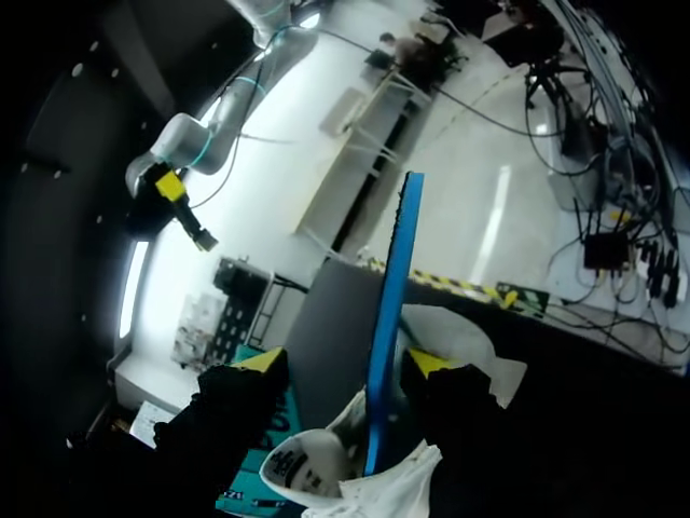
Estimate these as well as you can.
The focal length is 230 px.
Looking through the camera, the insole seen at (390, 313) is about 0.09 m away.
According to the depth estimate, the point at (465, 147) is 1.57 m from the camera.
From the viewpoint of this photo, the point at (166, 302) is 2.41 m away.
